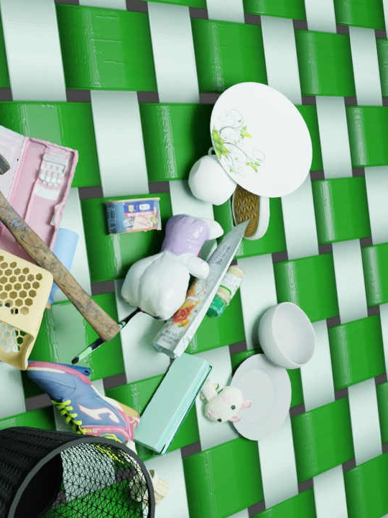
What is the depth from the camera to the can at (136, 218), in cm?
116.2
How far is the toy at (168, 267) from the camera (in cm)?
115.4
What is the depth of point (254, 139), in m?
1.247
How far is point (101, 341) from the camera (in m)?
1.148
